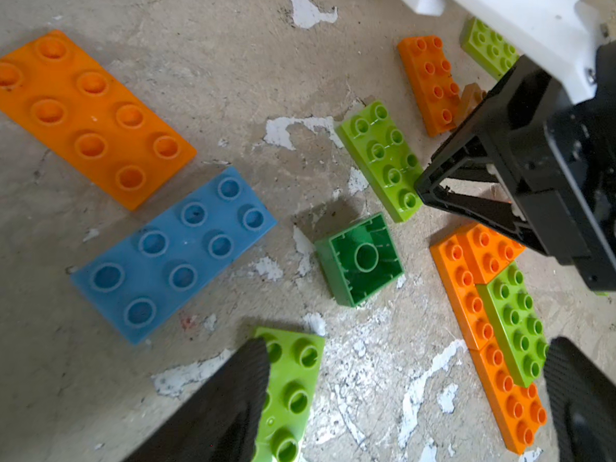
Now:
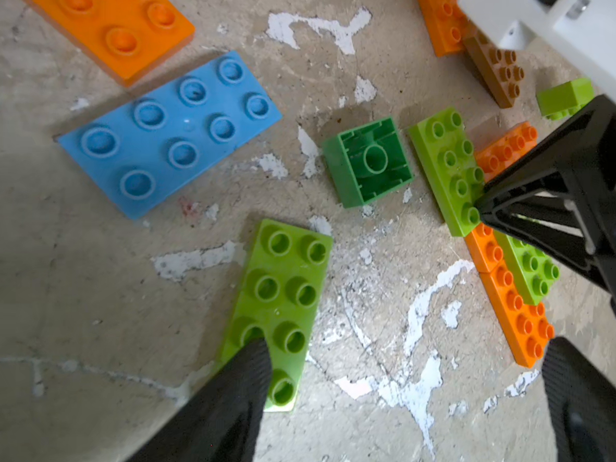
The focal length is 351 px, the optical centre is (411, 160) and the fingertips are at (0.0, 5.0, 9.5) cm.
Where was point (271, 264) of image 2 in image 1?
[265, 371]
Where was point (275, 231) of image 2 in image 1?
[268, 341]
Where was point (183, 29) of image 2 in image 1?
[185, 155]
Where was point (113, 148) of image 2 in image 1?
[118, 281]
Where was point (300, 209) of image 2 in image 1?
[295, 309]
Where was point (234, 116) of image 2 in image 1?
[231, 231]
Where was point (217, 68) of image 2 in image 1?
[215, 188]
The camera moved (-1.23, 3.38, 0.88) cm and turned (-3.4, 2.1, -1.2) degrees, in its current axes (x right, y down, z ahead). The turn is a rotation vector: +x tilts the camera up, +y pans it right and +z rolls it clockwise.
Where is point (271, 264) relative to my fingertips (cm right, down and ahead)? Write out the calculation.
In image 1: (265, 371)
Lens distortion: small
Without the rotation = (265, 371) rotated by (3.4, -2.1, 1.2) degrees = (251, 344)
Parallax in y = 344 − 264 = 80 px
Pixels from centre = 344 − 160 = 184 px
Depth = (focal length × move down − pixels from centre × move ahead) ÷ parallax = (351 × 3.38 − 184 × 0.88) ÷ 80 = (1186.38 − 161.92) ÷ 80 = 1024.46 ÷ 80 = 12.8 cm
Right of the camera ≈ -5.1 cm
Down from the camera ≈ 3.6 cm
From the fingertips = (right, down, depth) − fingertips = (-5.1, 3.6, 12.8) − (0.0, 5.0, 9.5) = (-5.1, -1.4, 3.3) cm
If I closed now, would that point be between the fingertips? no
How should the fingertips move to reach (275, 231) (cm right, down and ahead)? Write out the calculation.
In image 1: (268, 341)
Lens distortion: small, but non-square pixels can throw off triangulation
Depth by eye ≈ 13.7 cm
Right of the camera ≈ -5.3 cm
Down from the camera ≈ 2.6 cm
From the fingertips = (right, down, depth) − fingertips = (-5.3, 2.6, 13.7) − (0.0, 5.0, 9.5) = (-5.3, -2.4, 4.2) cm
If I closed now, would that point be between the fingertips? no
